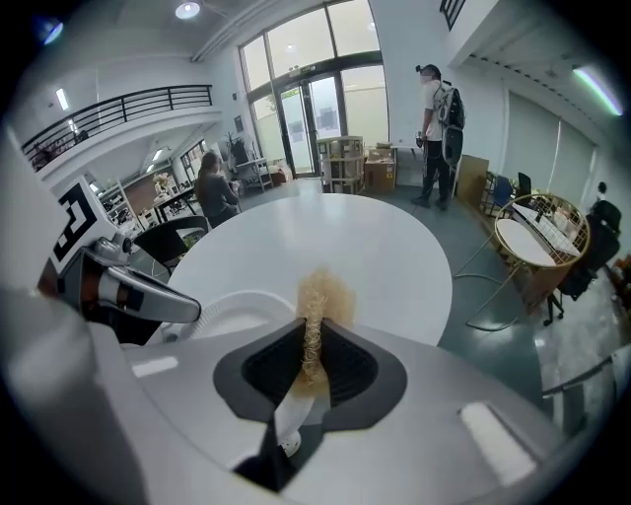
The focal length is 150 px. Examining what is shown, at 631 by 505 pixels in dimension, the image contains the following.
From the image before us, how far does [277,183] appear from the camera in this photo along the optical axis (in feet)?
12.256

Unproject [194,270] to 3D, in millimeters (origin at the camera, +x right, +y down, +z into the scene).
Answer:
(-233, 50, 240)

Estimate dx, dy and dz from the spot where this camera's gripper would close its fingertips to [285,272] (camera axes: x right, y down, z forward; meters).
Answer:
(-0.037, -0.012, 0.107)

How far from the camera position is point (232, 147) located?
345.0cm

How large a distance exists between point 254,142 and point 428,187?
4.336m

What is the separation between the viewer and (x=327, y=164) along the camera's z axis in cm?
215.1

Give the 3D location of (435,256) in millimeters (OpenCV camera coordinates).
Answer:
(178, 18, 185)

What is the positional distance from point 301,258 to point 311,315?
0.132 meters

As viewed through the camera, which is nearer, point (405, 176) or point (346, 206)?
point (346, 206)

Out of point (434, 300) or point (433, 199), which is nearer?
point (434, 300)

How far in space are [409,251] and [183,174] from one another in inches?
283.61

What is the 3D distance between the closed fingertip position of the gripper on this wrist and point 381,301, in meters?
0.094

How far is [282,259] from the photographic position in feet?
0.777

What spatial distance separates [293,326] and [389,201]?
7.758 feet

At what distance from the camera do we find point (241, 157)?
352.6 centimetres

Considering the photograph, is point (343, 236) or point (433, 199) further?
point (433, 199)

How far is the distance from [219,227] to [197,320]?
27.5cm

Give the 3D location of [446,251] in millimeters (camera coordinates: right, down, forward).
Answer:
(1229, 57, 1129)

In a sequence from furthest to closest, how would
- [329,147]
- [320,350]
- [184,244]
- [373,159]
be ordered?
[373,159], [329,147], [184,244], [320,350]

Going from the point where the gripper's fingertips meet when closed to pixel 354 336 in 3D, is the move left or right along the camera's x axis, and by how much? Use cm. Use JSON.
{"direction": "right", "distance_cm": 3.1}

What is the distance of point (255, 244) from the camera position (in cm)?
28.2

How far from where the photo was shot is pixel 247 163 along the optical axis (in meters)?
3.193

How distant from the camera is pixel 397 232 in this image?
246 mm

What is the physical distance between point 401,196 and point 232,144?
14.622ft

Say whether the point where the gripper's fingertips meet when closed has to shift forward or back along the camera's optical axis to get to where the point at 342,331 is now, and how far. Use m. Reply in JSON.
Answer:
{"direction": "back", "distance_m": 0.020}

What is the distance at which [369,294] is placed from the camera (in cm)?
16.3

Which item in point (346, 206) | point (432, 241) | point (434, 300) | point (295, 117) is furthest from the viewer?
point (295, 117)
